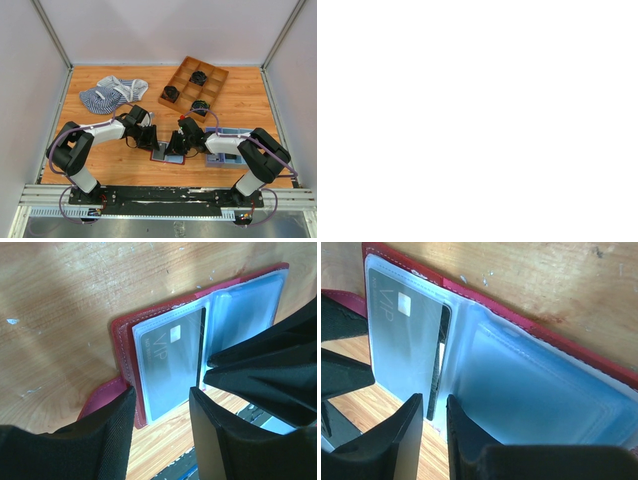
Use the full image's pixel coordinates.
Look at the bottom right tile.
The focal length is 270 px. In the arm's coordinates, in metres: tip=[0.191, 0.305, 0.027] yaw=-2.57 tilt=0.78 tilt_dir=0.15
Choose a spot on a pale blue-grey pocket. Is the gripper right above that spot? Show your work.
Pale blue-grey pocket: at (542, 392)
Going straight down, the gripper lands at: (437, 397)
Offset right in the image ≈ 0.057 m
Offset up in the image ≈ 0.037 m
Image right, in the arm's axes = (cos(yaw), sin(yaw)) = (cos(-2.57), sin(-2.57)) = (-0.841, -0.541)
Image up, in the arm's axes = (-sin(yaw), cos(yaw)) = (0.541, -0.841)
Move = offset right × image right + offset up × image up = 0.057 × (-0.841, -0.541) + 0.037 × (0.541, -0.841) = (-0.028, -0.062) m
Target = tip + move = (0.191, 0.305) + (-0.028, -0.062) = (0.163, 0.243) m
Length of the move = √((-0.028)² + (-0.062)²) = 0.068 m
Lined up (within 0.02 m)? 0.068 ≥ 0.02, so no
